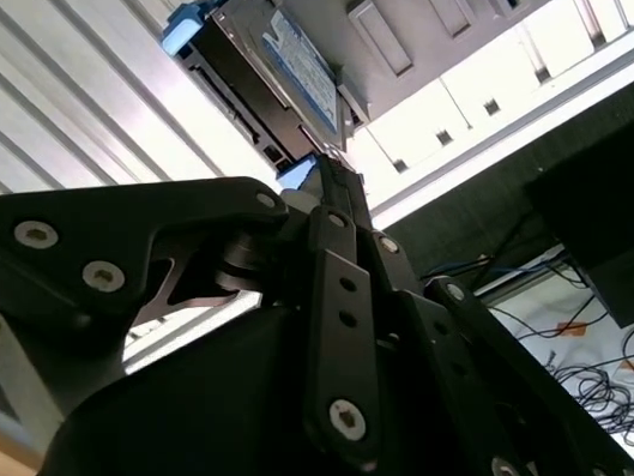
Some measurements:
Depth-wise, how much farther is the surface at (138, 35) than the surface at (225, 397)?
Answer: Looks like 25.5 centimetres.
Range to the surface at (538, 277)?
Answer: 130.6 centimetres, roughly.
Depth estimate for the surface at (456, 163), please.
Answer: 37.6 centimetres, roughly.
The surface at (375, 233) is how far from the camera?
Answer: 12.8 centimetres, roughly.
How far is the surface at (416, 98) from me, looking through this camera?
Answer: 34.6 centimetres or so.
